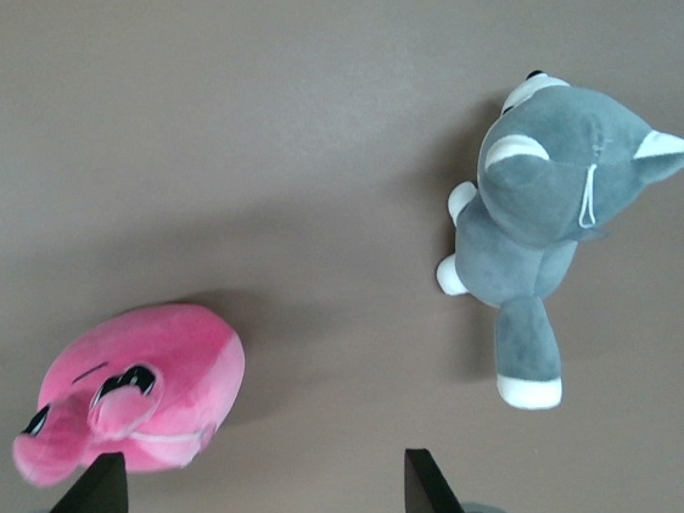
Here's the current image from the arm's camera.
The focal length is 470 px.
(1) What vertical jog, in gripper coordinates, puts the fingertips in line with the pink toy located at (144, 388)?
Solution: Move the gripper 29 mm down.
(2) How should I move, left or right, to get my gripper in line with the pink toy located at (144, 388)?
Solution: Left, I think.
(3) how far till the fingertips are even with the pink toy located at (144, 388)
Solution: Around 161 mm forward.
